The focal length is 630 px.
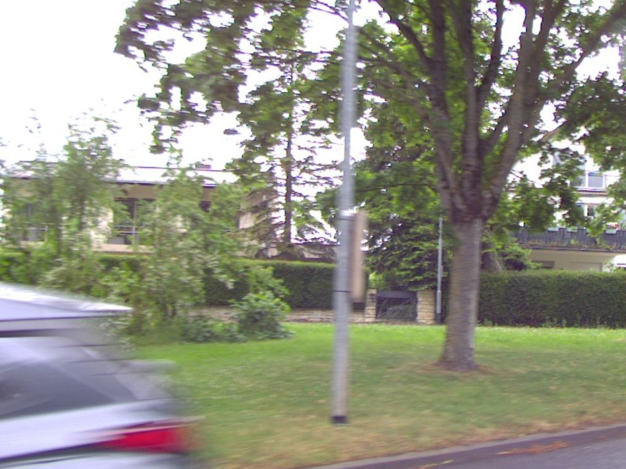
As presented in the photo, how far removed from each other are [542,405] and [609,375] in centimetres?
255

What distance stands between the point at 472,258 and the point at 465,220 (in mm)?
561

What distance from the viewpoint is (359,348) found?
10659mm

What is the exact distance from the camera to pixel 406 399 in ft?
22.8

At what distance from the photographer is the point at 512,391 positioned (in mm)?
7436

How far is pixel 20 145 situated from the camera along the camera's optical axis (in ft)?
50.1

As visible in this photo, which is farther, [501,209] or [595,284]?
[595,284]

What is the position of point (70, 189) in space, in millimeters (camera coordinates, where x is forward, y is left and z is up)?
(14247, 5312, 918)

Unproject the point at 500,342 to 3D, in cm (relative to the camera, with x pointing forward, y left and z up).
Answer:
(1218, -373, -207)

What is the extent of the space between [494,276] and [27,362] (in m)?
20.4

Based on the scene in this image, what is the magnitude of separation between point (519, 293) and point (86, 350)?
20755mm

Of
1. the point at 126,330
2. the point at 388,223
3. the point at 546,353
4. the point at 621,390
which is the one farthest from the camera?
the point at 388,223

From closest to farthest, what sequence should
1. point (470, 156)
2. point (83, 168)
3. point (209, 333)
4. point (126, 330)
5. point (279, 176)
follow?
point (126, 330) → point (209, 333) → point (470, 156) → point (83, 168) → point (279, 176)

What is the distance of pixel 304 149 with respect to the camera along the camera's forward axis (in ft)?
90.3

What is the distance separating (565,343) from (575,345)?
308mm

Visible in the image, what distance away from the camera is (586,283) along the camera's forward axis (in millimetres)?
21672

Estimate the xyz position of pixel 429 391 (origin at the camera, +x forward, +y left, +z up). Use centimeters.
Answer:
(741, -142, -183)

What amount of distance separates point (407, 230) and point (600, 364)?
507 inches

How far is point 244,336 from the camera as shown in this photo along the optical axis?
6.65ft

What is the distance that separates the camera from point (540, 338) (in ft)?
44.7

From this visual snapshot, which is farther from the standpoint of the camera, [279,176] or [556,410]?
[279,176]

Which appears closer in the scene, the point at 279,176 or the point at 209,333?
the point at 209,333

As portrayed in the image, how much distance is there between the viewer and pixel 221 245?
14.1m
